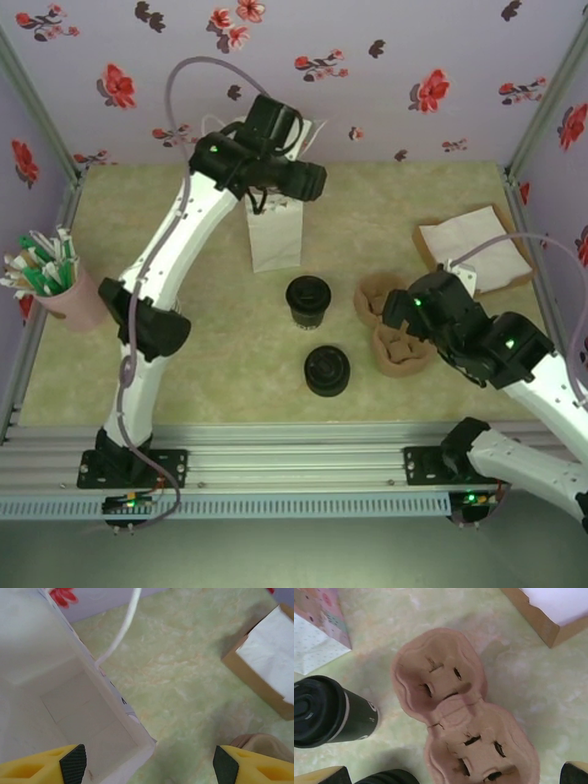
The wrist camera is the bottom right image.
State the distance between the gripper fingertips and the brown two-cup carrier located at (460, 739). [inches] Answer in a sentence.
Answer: From the end effector fingertips to the brown two-cup carrier located at (460, 739) it is 6.5 in.
